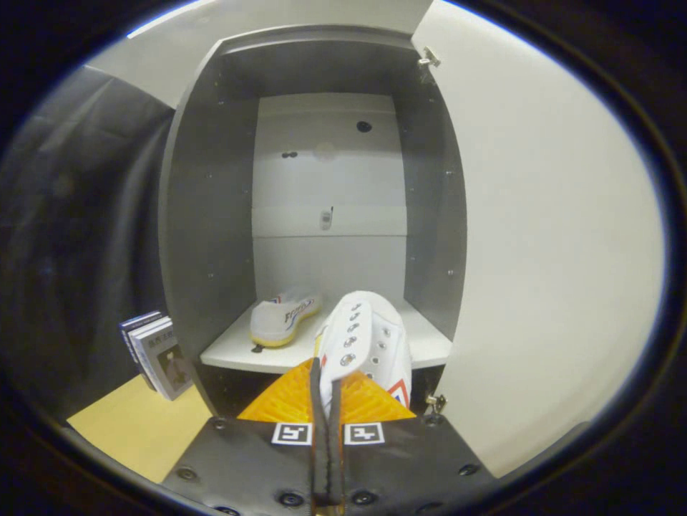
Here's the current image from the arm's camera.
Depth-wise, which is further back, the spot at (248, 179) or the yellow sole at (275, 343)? spot at (248, 179)
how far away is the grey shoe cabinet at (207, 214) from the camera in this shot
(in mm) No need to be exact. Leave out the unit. 287
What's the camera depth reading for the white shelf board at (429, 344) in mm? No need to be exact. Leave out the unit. 290
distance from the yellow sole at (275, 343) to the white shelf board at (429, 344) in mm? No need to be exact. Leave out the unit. 210
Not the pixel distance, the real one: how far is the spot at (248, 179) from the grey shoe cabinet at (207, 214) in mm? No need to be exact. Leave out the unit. 199
